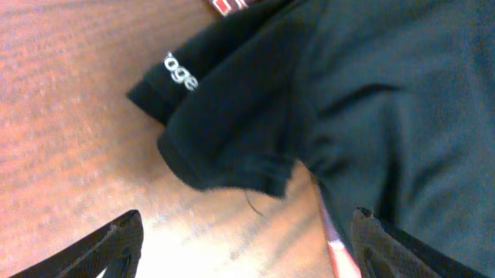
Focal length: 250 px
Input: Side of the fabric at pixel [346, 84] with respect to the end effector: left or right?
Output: right
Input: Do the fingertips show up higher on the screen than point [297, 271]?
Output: yes
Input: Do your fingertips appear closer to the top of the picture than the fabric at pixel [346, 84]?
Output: no
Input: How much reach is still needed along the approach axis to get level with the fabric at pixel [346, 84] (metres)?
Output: 0.092
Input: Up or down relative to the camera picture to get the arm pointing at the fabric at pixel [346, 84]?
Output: up
